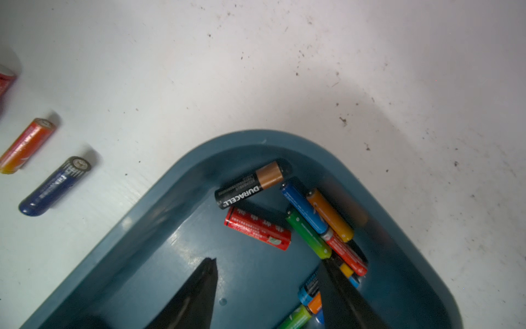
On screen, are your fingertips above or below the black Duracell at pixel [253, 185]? Below.
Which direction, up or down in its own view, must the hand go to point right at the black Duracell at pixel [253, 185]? Up.
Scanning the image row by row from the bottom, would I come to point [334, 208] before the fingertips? No.
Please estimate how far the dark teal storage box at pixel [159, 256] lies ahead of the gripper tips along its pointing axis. 1.3 inches.
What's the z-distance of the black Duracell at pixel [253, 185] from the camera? 5.0 inches.
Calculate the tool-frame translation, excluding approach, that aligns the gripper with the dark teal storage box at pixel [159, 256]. 3.1 inches left, 1.3 inches down.
